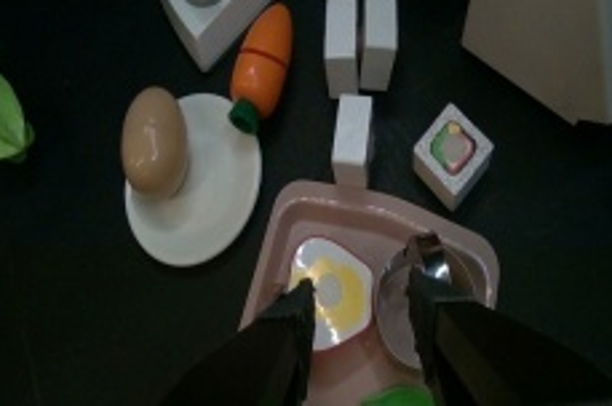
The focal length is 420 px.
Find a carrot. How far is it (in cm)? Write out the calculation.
Location: (260, 62)
Endpoints: (239, 51), (287, 67)
Apparent size = √((287 - 239)² + (67 - 51)²) = 51 px
True size ≈ 3.1 cm
Distance from the camera = focal length × true size / apparent size = 420 × 3.1 / 51 = 25.5 cm
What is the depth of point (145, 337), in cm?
26.1
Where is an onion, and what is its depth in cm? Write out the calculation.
Location: (159, 142)
Endpoints: (121, 142), (185, 142)
Apparent size = 185 - 121 = 64 px
True size ≈ 3.6 cm
Distance from the camera = focal length × true size / apparent size = 420 × 3.6 / 64 = 23.6 cm
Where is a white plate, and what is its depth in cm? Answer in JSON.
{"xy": [199, 223], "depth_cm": 26.9}
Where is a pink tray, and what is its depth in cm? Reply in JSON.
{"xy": [287, 265], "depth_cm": 26.2}
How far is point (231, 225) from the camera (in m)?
0.265
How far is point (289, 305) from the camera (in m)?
0.122
